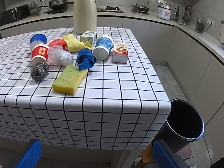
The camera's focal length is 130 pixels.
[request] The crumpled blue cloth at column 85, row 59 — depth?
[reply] 37.5 cm or so.
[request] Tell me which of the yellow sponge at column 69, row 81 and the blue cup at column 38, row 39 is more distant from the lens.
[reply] the blue cup
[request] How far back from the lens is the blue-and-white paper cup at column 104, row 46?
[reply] 41.2 cm, roughly.
